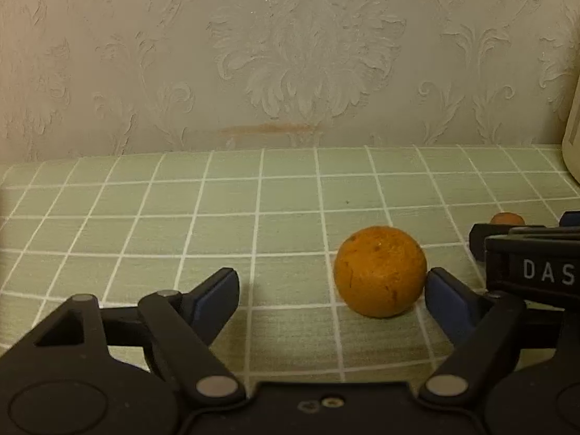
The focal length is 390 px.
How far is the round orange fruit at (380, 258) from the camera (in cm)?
15.9
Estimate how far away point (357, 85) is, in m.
0.298
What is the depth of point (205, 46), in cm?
26.8
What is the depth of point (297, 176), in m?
0.254
